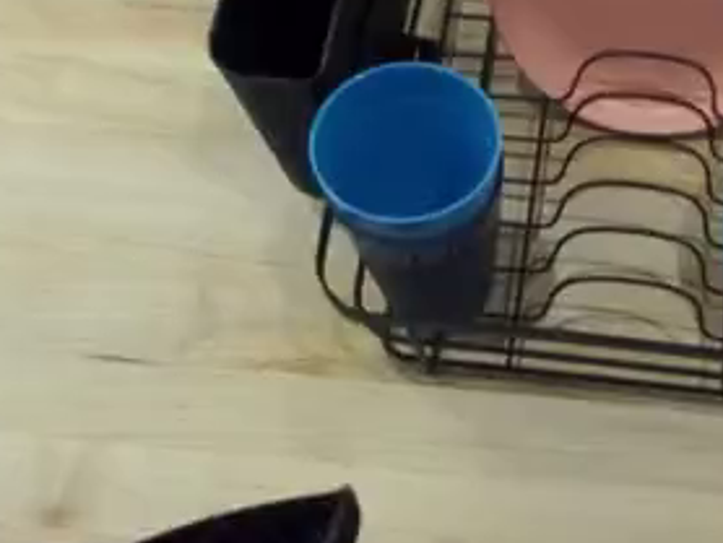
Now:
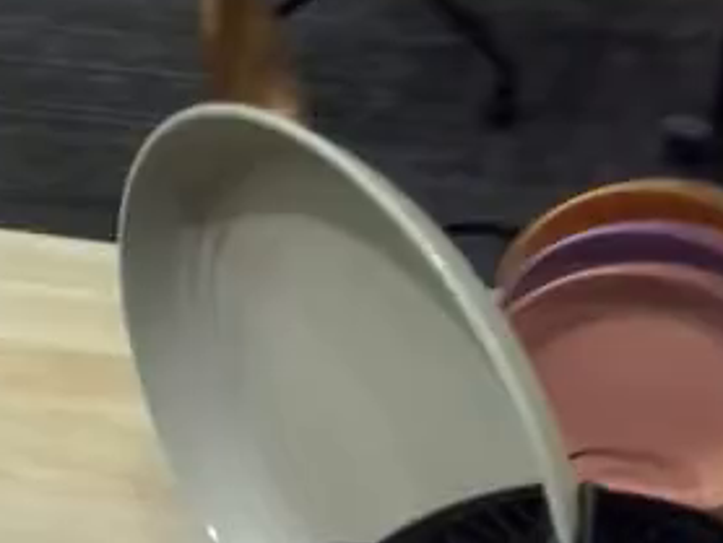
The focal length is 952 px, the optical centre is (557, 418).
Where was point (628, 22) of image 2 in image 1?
out of view
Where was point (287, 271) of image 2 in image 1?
out of view
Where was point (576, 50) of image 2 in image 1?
out of view
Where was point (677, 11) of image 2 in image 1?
out of view
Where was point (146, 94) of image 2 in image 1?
out of view
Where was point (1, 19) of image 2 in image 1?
out of view
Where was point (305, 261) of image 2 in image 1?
out of view
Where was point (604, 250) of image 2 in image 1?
out of view
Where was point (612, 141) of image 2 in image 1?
out of view
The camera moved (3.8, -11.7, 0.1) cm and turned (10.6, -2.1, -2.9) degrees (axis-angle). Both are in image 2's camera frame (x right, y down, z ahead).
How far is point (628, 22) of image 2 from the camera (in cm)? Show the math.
Match in image 1: out of view, so can't triangulate
Depth by eye ≈ 211.9 cm
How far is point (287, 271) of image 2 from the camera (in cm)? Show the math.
Match in image 1: out of view, so can't triangulate
Depth by eye ≈ 23.1 cm
